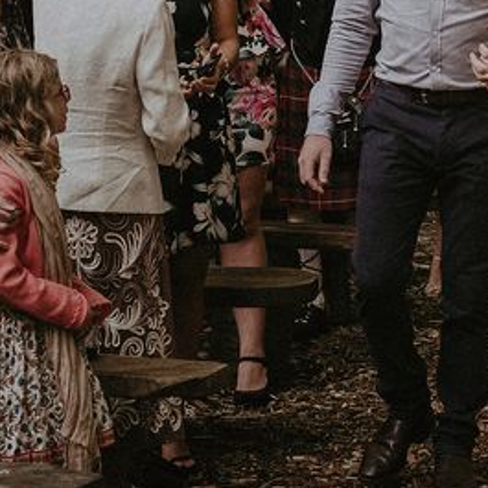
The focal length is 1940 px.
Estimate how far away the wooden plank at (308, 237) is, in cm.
830.5
